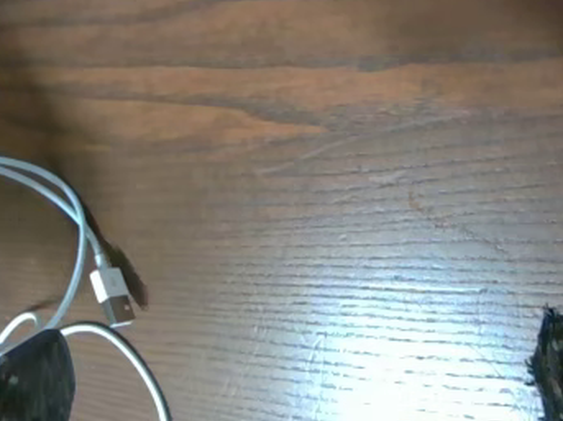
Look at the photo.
- After a 30 cm push forward along its pointing axis, is the end effector still shy of the plug? (yes/no)
- no
- How far must I translate sideways so my jaws align with the plug, in cm?
- left by 8.3 cm
